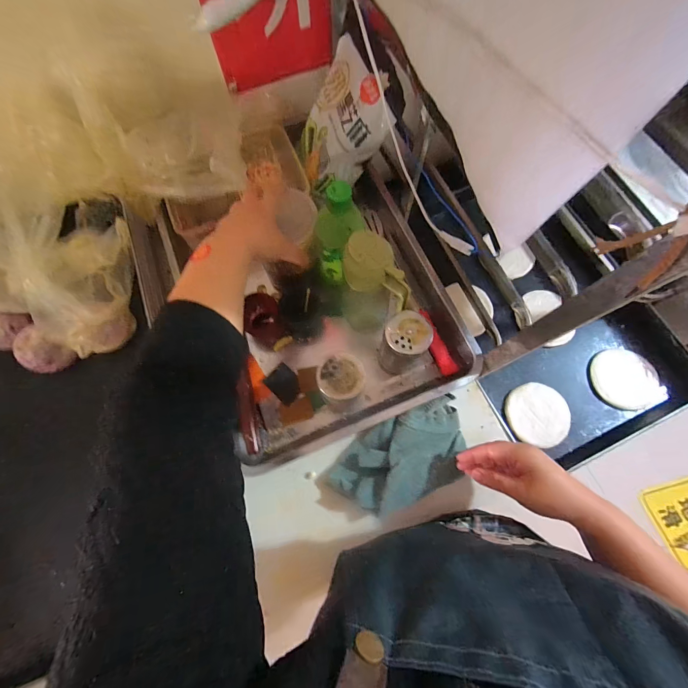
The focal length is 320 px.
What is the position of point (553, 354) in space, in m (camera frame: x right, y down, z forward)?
(0.425, 0.022, 0.646)

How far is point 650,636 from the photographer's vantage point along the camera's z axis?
0.195 m

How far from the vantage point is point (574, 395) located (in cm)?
63.3

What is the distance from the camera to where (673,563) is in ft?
0.986

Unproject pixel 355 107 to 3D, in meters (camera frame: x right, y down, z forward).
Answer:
(0.017, -0.346, 0.465)

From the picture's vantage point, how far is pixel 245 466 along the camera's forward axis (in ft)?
1.445

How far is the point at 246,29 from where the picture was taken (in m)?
0.516

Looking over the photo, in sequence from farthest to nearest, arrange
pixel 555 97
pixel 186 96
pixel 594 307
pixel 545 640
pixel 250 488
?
1. pixel 186 96
2. pixel 250 488
3. pixel 594 307
4. pixel 555 97
5. pixel 545 640

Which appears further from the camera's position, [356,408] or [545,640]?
[356,408]

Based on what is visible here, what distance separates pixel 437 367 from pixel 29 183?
2.224ft

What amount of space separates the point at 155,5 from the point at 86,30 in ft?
0.355

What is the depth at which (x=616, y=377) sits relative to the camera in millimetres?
629

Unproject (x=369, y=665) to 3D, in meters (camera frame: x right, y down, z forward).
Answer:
(0.013, 0.162, 0.160)

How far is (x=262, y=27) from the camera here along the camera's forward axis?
1.711 ft

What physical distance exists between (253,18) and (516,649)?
0.802 metres

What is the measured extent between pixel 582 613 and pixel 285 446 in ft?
1.185

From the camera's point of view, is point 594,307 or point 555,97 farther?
point 594,307

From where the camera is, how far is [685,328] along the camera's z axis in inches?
25.03

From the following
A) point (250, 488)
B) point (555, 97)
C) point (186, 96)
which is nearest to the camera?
point (555, 97)

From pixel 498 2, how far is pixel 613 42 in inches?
4.35

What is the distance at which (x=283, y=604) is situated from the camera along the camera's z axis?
397mm

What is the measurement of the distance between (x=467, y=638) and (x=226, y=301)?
0.988ft

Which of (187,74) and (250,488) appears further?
(187,74)
